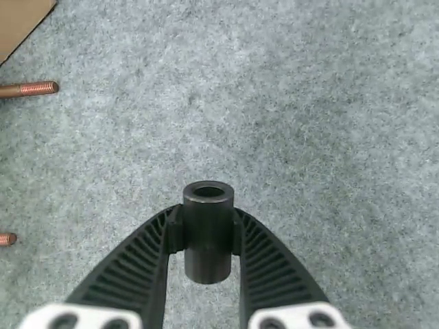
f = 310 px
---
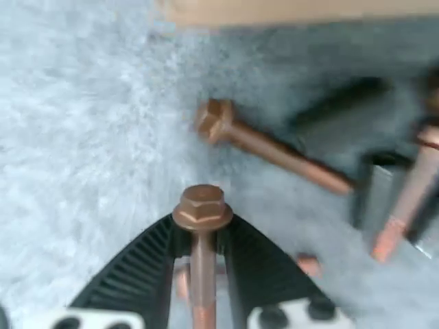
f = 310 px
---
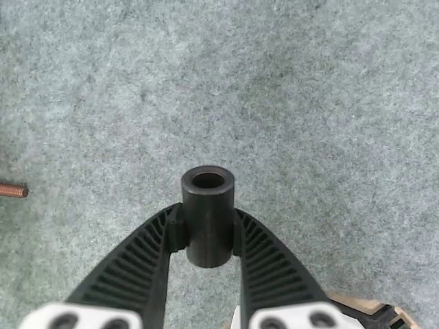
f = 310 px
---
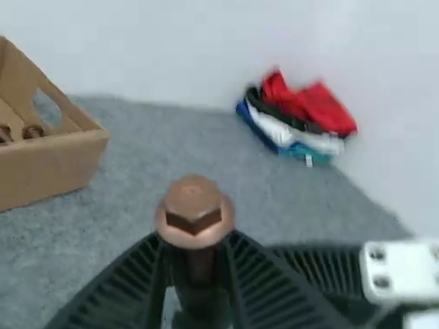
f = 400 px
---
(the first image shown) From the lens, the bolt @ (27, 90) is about 24.8 centimetres away.
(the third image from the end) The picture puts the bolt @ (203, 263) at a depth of 11.6 centimetres.
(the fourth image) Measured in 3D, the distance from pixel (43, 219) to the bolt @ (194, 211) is 27.2 centimetres.
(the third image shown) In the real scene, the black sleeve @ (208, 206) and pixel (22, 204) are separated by 22.4 centimetres, point to point.
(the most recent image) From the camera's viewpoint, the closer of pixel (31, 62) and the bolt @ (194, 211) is the bolt @ (194, 211).
